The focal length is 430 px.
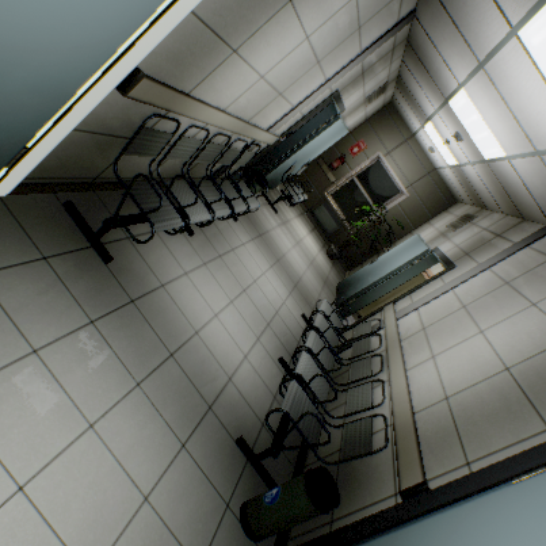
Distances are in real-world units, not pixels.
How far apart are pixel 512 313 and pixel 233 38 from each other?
3251mm

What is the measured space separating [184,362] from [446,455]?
195 centimetres

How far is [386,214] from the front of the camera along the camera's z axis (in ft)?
37.4

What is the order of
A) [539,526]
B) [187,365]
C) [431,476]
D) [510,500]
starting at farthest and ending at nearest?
[187,365] > [431,476] > [510,500] > [539,526]

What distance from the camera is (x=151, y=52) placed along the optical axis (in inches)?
96.0

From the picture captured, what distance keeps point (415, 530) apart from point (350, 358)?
2801 millimetres

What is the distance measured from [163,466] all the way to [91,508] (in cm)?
56

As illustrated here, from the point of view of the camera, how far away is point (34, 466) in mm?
1934

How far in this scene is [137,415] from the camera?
263 cm

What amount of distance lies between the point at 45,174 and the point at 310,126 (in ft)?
18.8

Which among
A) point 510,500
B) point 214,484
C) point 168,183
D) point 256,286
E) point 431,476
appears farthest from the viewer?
point 256,286

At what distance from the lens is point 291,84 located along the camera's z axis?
4595mm

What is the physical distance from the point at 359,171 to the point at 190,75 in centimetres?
906

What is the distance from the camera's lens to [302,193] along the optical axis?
9.30m

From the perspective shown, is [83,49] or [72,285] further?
[72,285]

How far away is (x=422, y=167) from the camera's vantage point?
11.0 metres

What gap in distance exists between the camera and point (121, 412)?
254cm

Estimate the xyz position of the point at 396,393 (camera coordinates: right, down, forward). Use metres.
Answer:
(1.09, 1.07, 3.82)

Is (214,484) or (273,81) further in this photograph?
(273,81)

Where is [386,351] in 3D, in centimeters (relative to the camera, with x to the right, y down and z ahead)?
(127, 88, 484)

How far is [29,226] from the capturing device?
2.78m

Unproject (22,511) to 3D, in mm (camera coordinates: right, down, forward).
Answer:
(-1058, 1007, 1785)

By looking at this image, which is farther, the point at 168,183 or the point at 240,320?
the point at 240,320
